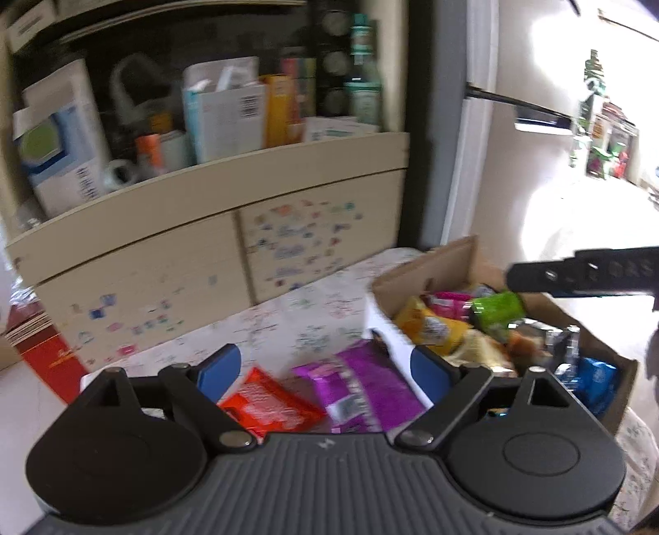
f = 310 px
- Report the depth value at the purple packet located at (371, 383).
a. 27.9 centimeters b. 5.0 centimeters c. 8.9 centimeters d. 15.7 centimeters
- a
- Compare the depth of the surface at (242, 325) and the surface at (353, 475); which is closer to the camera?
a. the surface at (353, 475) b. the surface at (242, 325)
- a
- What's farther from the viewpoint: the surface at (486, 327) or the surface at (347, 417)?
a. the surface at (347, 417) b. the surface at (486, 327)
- b
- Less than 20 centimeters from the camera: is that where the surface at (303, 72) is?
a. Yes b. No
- b
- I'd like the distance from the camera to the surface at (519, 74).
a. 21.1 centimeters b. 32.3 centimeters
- b
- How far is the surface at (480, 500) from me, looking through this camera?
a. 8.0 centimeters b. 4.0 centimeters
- b
